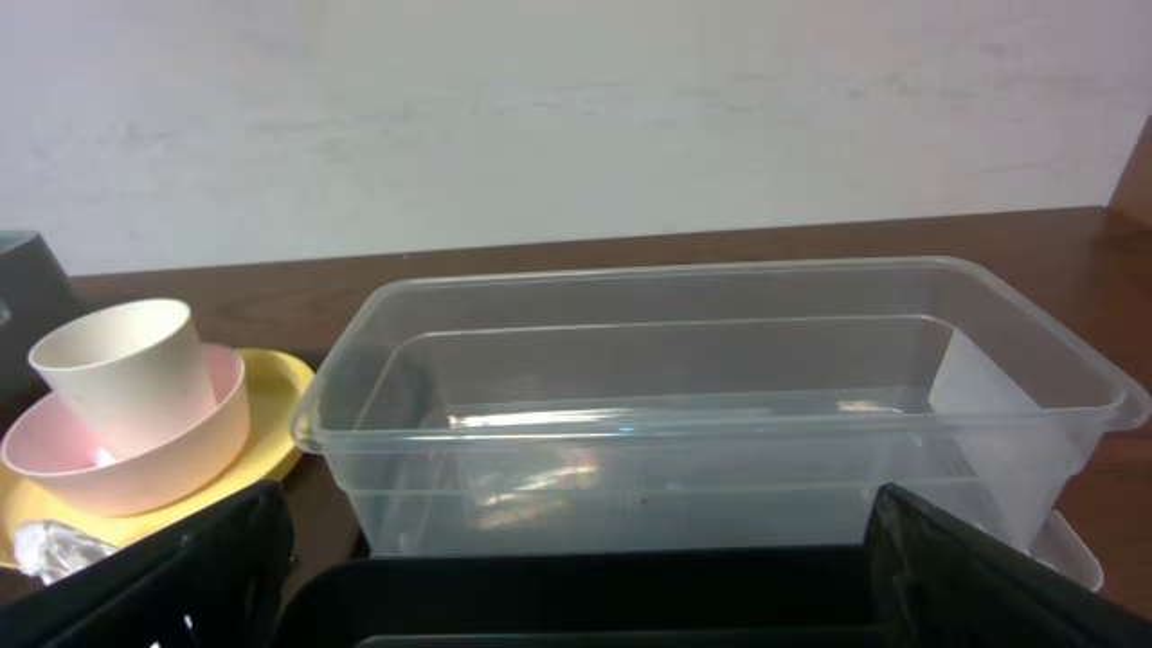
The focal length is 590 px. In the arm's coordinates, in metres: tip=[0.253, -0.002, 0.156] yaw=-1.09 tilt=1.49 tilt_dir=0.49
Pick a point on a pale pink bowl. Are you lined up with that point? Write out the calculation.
Pale pink bowl: at (49, 450)
Spot straight below the gripper: below the picture
Offset right in the picture ≈ -0.293 m
Offset up in the picture ≈ 0.167 m
Picture right, in the arm's axes = (cos(yaw), sin(yaw)) = (cos(-1.09), sin(-1.09)) = (0.462, -0.887)
Picture up, in the arm's axes = (-sin(yaw), cos(yaw)) = (0.887, 0.462)
Move = offset right · picture right + offset up · picture up = -0.293 · (0.462, -0.887) + 0.167 · (0.887, 0.462) = (0.013, 0.337) m
Goal = tip + move = (0.253, -0.002) + (0.013, 0.337) = (0.266, 0.335) m
Distance to move = √(0.013² + 0.337²) = 0.337 m
Lined up (within 0.02 m)? 0.337 ≥ 0.02, so no
